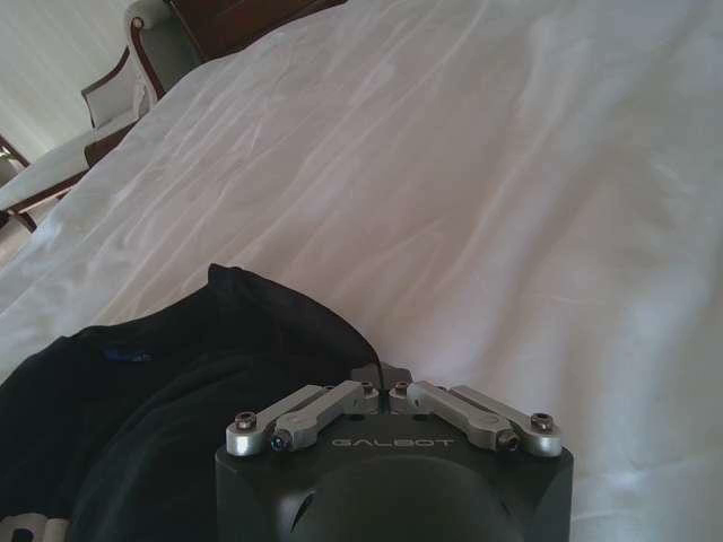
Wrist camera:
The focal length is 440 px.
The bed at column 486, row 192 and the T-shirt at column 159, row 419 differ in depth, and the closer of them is the T-shirt.
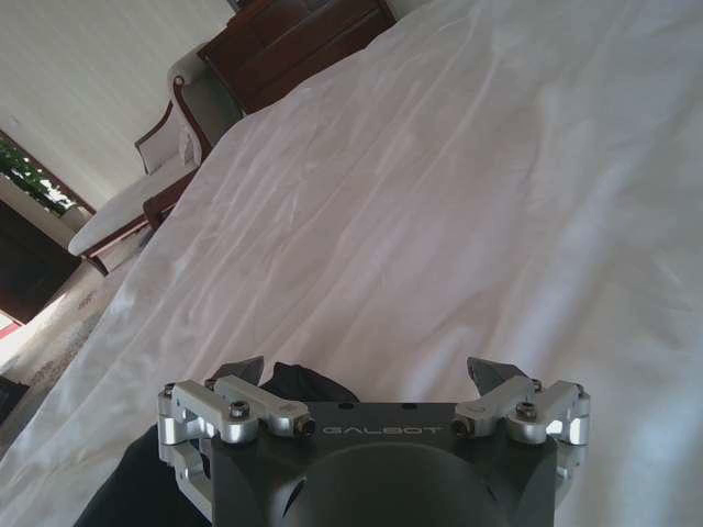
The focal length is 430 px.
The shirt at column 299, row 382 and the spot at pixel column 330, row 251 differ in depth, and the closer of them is the shirt at column 299, row 382.
